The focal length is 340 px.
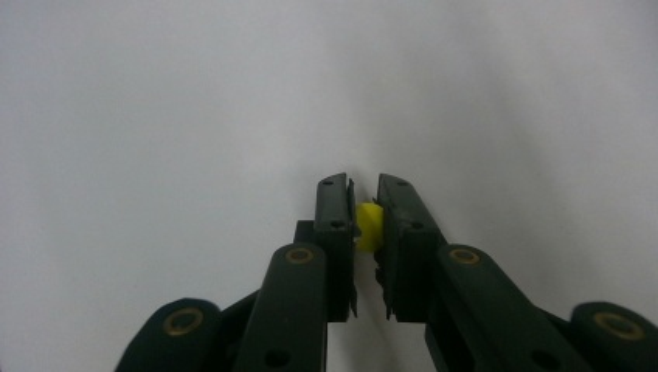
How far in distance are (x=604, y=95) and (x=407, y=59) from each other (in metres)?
0.070

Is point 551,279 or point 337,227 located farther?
point 551,279

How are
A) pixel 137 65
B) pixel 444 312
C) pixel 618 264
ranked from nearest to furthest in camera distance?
1. pixel 444 312
2. pixel 618 264
3. pixel 137 65

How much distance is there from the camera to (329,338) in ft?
0.368

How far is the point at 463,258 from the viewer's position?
72mm

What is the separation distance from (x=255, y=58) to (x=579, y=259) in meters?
0.134

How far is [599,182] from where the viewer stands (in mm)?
114

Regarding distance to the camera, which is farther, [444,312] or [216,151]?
[216,151]

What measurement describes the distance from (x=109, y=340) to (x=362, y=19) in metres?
0.148

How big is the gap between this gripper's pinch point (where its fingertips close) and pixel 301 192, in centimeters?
2.0

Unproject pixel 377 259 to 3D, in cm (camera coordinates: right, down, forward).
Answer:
(1.4, 2.1, 9.3)

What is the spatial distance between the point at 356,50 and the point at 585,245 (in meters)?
0.105

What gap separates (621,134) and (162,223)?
0.165 metres

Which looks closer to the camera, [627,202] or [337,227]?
[337,227]

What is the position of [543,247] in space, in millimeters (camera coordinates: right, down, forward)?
(72, 21, 113)

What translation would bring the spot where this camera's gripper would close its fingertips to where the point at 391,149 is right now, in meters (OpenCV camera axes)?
(0.014, -0.019, 0.008)

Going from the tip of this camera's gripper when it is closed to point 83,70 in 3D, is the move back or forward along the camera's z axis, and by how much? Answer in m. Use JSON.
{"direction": "forward", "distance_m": 0.019}

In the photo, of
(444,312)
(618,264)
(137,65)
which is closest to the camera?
(444,312)

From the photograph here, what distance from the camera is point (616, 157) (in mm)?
115

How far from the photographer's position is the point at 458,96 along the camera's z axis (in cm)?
12.1

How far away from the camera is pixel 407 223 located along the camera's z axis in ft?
0.254

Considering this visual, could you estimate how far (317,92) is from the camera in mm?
125

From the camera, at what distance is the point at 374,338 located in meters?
0.111

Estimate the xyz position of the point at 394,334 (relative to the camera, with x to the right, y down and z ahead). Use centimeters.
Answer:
(2.2, 4.9, 11.1)

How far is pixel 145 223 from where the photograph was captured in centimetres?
12.2

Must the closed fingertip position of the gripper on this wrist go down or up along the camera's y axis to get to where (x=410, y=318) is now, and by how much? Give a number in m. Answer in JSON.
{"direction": "down", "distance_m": 0.025}

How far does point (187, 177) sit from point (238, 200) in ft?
0.070
